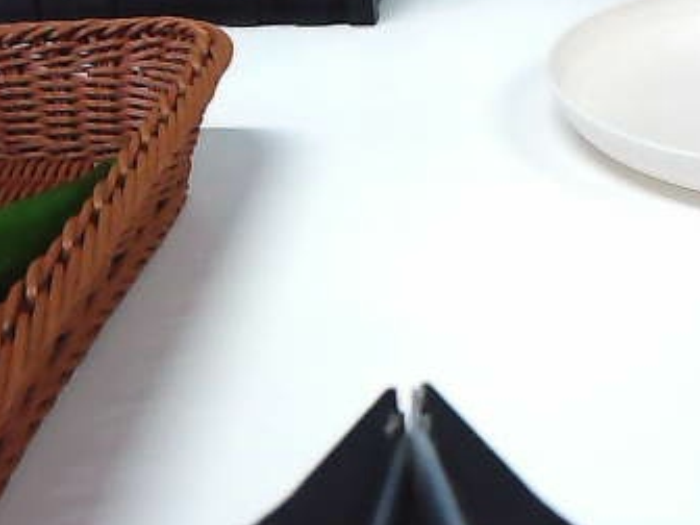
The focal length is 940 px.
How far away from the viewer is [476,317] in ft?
1.052

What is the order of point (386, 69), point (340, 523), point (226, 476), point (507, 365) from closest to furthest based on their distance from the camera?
point (340, 523) → point (226, 476) → point (507, 365) → point (386, 69)

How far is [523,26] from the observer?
1.779 ft

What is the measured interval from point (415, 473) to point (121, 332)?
9.42 inches

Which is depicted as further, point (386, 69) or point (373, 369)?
point (386, 69)

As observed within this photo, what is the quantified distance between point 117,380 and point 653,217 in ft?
0.678

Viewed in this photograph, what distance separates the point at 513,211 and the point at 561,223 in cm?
2.1

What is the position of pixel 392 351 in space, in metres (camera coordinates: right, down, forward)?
(0.014, 0.029, 0.312)

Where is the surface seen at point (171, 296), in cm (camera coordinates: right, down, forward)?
(-6.6, 1.3, 35.2)

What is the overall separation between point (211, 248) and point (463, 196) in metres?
0.105

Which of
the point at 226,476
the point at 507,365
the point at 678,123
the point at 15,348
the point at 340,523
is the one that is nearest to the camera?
the point at 340,523

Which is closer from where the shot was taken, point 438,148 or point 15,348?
point 15,348

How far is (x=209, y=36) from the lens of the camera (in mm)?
387

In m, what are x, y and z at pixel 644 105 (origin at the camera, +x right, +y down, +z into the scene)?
(0.138, -0.074, 0.429)

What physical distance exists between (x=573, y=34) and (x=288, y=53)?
17.3 centimetres

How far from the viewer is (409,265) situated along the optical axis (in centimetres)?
35.2

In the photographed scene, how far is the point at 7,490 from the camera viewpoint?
281 mm

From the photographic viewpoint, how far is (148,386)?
0.311m

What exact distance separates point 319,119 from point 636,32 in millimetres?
168

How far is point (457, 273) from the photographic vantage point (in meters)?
0.344

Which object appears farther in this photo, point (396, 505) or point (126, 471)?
point (126, 471)

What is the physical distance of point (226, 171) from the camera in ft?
1.418

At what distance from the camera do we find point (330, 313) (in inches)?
13.11
